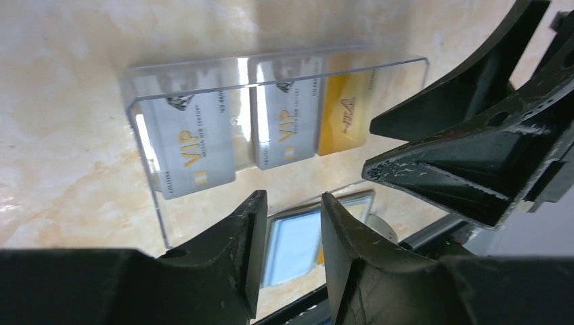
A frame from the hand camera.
Q1. Under 70 millimeters from my fingertips to the yellow credit card? Return a boolean.
A1. False

